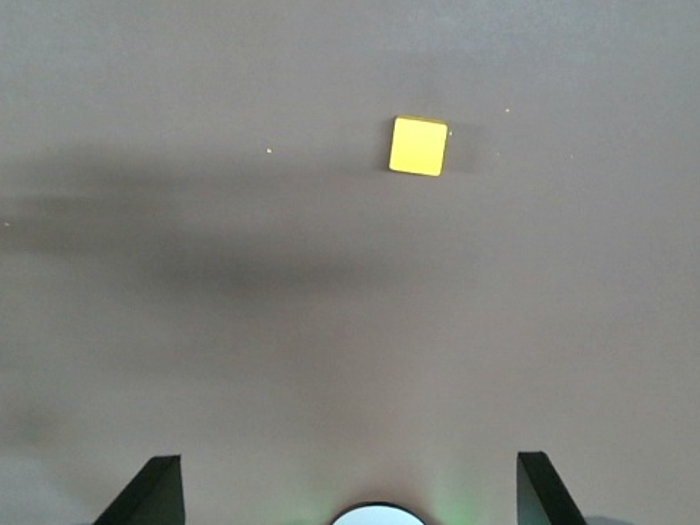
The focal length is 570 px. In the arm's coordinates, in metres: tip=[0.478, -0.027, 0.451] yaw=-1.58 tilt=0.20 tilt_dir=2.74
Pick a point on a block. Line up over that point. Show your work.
Block: at (418, 144)
Spot straight below the gripper: (405, 186)
Gap right in the image ≈ 0.015 m
Gap up in the image ≈ 0.048 m
Image right, in the arm's axes = (cos(yaw), sin(yaw)) = (cos(-1.58), sin(-1.58)) = (-0.009, -1.000)
Image up, in the arm's axes = (-sin(yaw), cos(yaw)) = (1.000, -0.009)
Move = gap right · image right + gap up · image up = 0.015 · (-0.009, -1.000) + 0.048 · (1.000, -0.009) = (0.048, -0.015) m
New position = tip + move = (0.478, -0.027) + (0.048, -0.015) = (0.526, -0.042) m
Distance to move = √(0.048² + (-0.015)²) = 0.050 m
Lined up already (within 0.02 m)? 0.050 ≥ 0.02, so no
